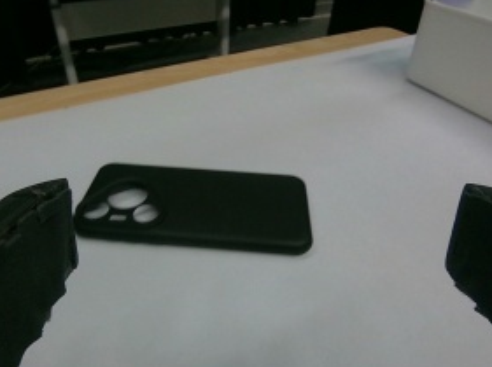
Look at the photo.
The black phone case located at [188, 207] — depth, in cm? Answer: about 27.1cm
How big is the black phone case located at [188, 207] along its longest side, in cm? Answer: about 16.0cm
